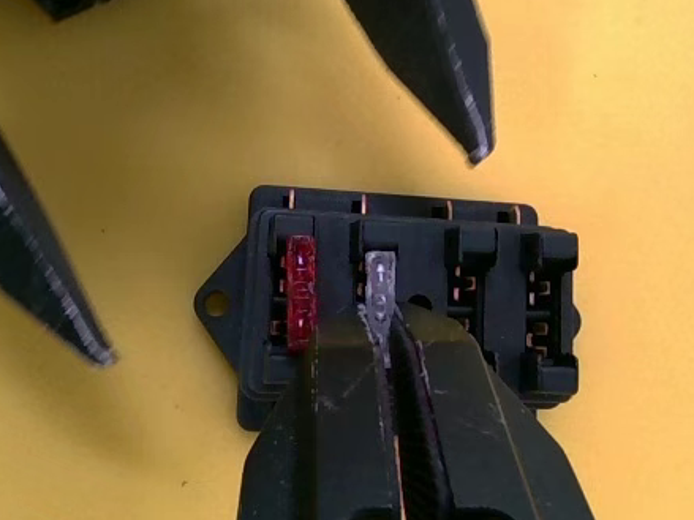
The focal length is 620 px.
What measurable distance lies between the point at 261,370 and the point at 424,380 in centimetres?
5.5

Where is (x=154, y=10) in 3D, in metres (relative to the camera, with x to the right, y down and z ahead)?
(-0.044, -0.057, 0.139)

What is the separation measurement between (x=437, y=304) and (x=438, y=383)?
5.7 centimetres

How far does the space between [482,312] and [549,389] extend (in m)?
0.021

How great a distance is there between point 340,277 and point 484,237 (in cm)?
3.1

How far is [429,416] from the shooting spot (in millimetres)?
69

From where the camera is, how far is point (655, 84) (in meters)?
0.167

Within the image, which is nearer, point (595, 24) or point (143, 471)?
point (143, 471)

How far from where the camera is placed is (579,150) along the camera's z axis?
0.518ft

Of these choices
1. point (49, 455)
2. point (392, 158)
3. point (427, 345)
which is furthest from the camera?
point (392, 158)

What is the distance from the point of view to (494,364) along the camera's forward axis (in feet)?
0.423

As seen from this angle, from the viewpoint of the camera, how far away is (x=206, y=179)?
0.136 meters

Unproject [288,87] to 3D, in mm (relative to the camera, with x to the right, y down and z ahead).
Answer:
(-14, -40, 144)

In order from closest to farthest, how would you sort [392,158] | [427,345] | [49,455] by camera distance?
[427,345] → [49,455] → [392,158]

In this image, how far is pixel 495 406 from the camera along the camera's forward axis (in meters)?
0.069

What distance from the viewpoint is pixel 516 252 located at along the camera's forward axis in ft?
0.439

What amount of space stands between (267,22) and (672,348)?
0.126 metres

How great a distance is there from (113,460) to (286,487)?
0.074 meters

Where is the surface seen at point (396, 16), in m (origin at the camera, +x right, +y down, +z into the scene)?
(0.009, -0.046, 0.118)

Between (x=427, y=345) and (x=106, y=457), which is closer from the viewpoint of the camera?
(x=427, y=345)

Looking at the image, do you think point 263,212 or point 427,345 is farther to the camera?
point 263,212

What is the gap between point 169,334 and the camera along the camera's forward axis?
0.422 ft

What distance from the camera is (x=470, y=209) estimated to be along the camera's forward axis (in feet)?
0.471
